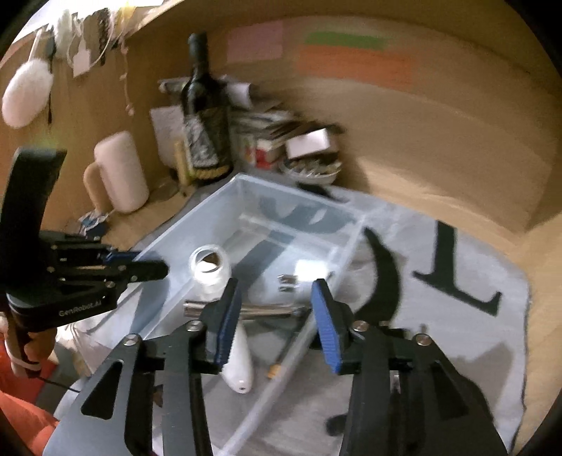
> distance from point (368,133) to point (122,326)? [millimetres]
about 461 mm
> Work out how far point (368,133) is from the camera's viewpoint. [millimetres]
about 326 mm
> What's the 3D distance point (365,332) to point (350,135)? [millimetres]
about 365 mm
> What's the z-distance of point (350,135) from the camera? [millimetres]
about 350 mm
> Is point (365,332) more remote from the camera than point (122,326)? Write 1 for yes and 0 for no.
0
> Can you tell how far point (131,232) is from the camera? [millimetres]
about 317 mm
